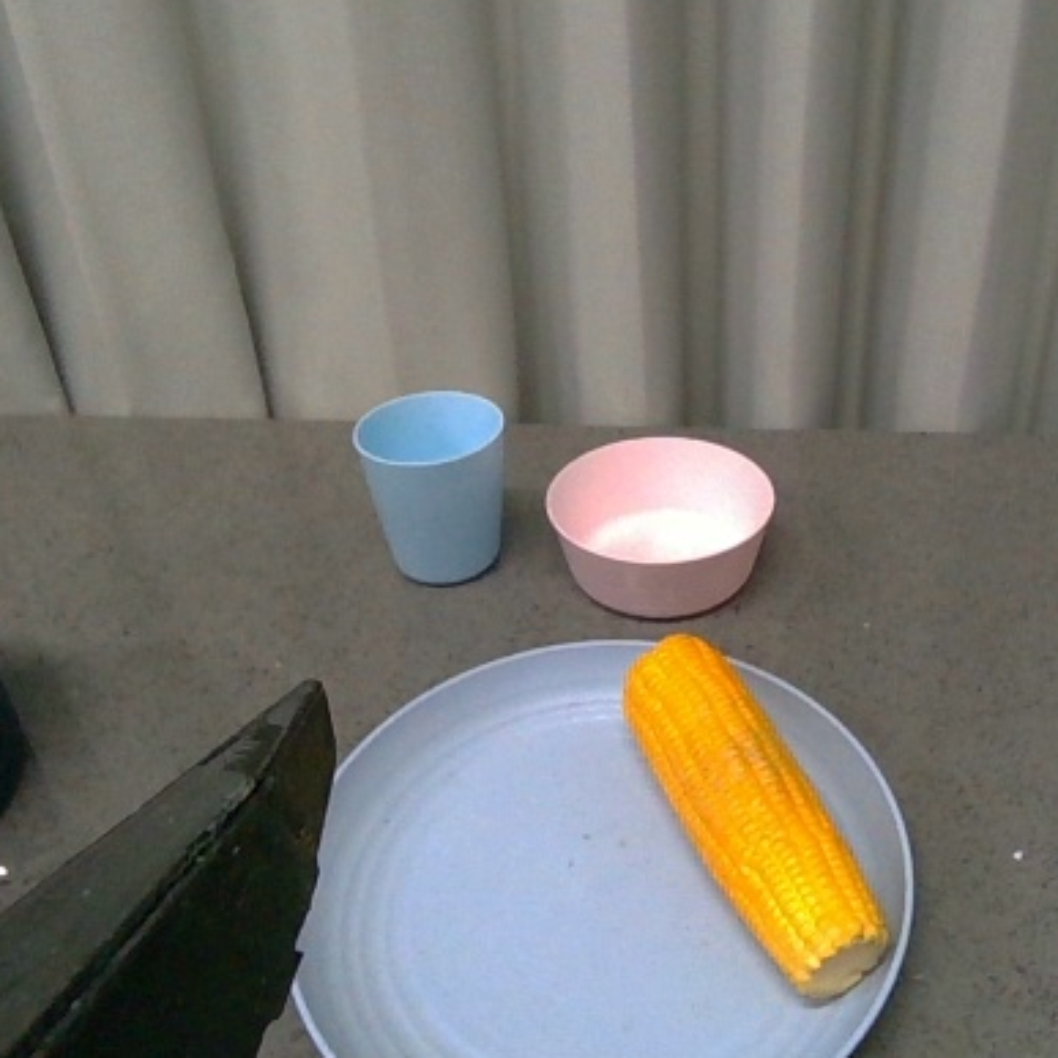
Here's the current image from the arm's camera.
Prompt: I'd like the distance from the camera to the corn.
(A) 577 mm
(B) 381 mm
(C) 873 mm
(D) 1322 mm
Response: B

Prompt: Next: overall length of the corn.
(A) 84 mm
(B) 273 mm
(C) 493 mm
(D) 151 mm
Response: D

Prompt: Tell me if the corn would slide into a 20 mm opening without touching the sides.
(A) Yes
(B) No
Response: B

